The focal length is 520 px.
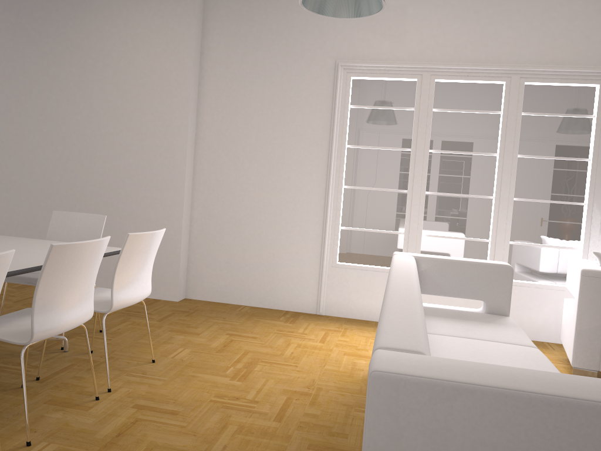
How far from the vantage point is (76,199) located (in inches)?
218

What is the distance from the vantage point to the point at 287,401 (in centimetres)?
307

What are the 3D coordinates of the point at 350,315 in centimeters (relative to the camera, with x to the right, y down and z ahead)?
(50, 100, 518)

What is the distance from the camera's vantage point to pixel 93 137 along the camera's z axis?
17.9ft

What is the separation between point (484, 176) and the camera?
194 inches

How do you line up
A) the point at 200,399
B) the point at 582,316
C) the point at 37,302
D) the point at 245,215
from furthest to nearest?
the point at 245,215 > the point at 582,316 > the point at 200,399 > the point at 37,302

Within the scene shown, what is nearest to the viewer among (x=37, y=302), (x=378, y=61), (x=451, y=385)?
(x=451, y=385)

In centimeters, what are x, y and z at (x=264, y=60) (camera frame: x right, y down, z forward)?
(-36, -156, 525)

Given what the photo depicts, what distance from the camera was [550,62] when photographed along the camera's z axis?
473 centimetres

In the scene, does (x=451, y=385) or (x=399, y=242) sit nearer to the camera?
(x=451, y=385)

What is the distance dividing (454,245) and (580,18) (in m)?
2.32

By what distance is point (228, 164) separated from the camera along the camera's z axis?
17.6 feet

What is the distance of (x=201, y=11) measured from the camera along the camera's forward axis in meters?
5.31

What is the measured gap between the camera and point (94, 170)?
547 centimetres

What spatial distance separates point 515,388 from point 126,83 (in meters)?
5.08

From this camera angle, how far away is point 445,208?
5.00 m

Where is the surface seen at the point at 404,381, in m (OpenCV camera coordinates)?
(0.24, 0.39, 1.21)

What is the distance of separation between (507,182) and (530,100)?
2.60 ft

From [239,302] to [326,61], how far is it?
8.50 feet

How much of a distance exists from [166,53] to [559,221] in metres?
4.14

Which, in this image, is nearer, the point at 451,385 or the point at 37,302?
the point at 451,385

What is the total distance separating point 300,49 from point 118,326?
10.2 feet
